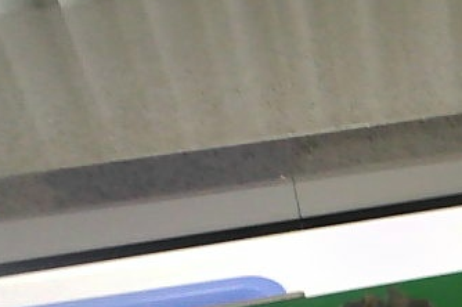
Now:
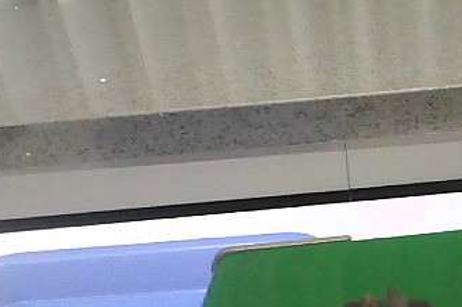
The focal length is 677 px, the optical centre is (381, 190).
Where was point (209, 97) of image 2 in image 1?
[159, 141]
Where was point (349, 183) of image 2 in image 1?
[299, 212]
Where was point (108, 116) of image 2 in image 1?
[62, 169]
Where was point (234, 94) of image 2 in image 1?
[183, 137]
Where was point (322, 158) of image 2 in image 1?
[273, 192]
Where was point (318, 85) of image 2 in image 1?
[264, 122]
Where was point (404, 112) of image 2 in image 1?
[347, 147]
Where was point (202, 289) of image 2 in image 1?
out of view
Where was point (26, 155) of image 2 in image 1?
out of view
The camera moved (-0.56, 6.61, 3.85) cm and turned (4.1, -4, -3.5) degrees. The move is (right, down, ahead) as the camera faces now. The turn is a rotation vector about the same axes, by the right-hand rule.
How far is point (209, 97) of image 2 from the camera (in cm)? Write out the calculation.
Same point in image 1: (159, 141)
Lens distortion: small
Without the rotation = (159, 141) rotated by (-4.1, 4, 3.5) degrees = (213, 178)
Parallax in y = 178 - 97 = 81 px
Pixels from centre = 178 - 190 = -12 px
Depth = (focal length · move down - pixels from centre · move ahead) / parallax = (677 · 6.61 - (-12) · 3.85) / 81 = (4474.97 - (-46.2)) / 81 = 4521.17 / 81 = 55.8 cm
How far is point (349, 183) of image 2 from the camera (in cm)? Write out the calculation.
Same point in image 1: (299, 212)
Lens distortion: small
Without the rotation = (299, 212) rotated by (-4.1, 4, 3.5) degrees = (344, 257)
Parallax in y = 257 - 183 = 74 px
Pixels from centre = 257 - 190 = 67 px
Depth = (focal length · move down - pixels from centre · move ahead) / parallax = (677 · 6.61 - 67 · 3.85) / 74 = (4474.97 - 257.95) / 74 = 4217.02 / 74 = 57.0 cm
